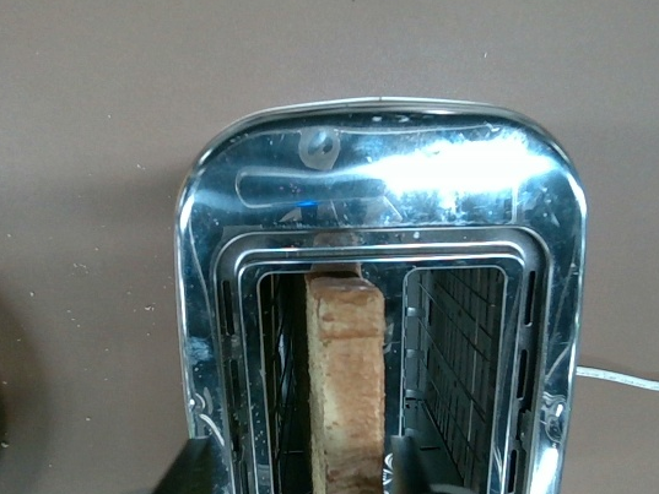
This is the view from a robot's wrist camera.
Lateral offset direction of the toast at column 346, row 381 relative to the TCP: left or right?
Right.

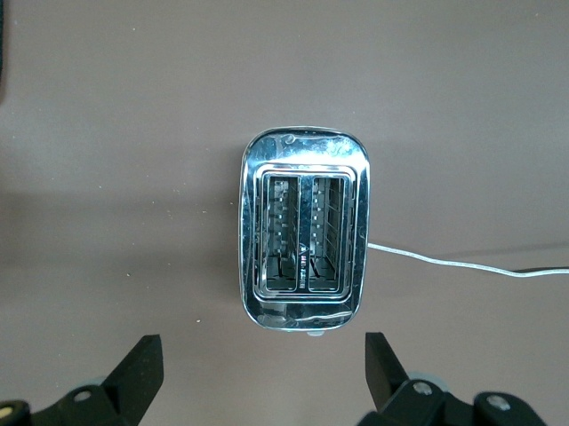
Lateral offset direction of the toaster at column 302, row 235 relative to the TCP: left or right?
Right.

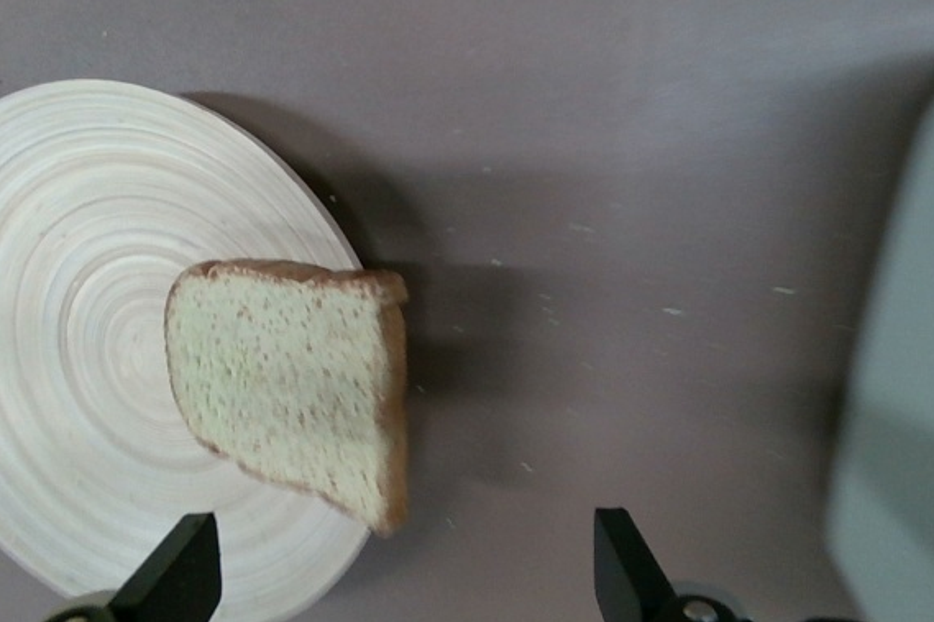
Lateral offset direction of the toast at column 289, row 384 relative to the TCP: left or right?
Left.

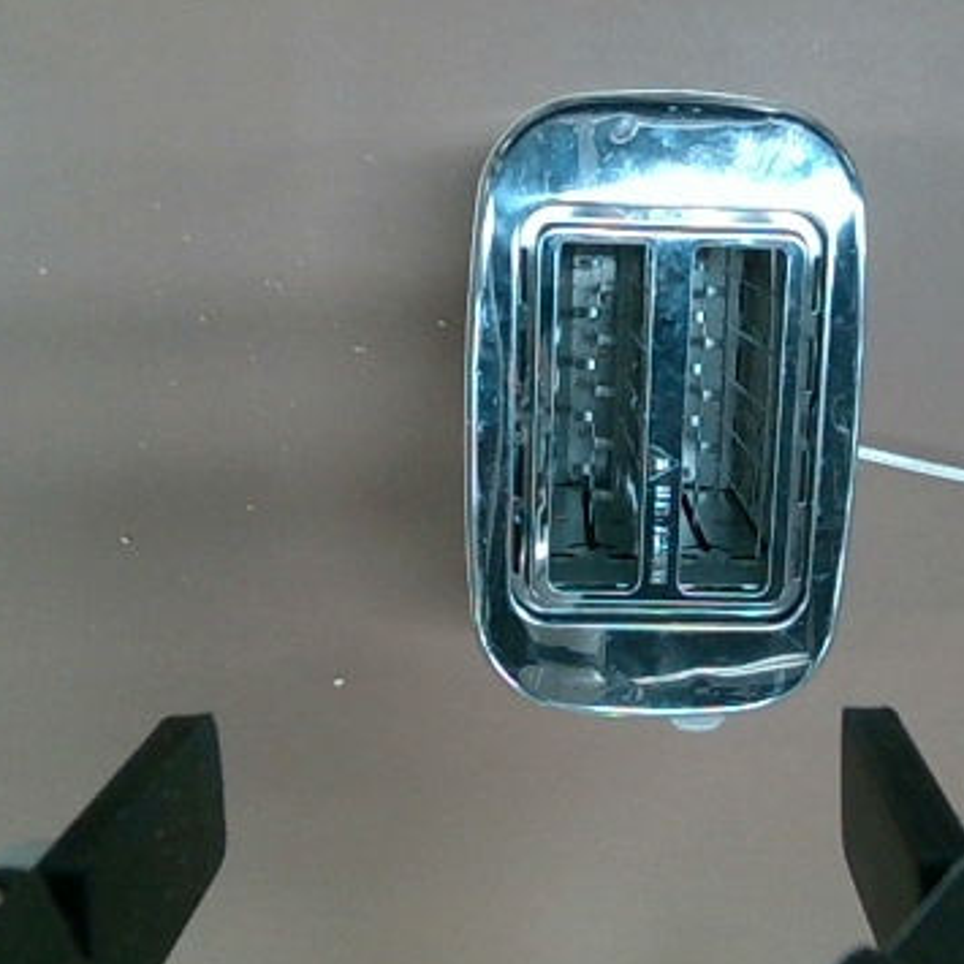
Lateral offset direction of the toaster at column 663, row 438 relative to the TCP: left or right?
Right.

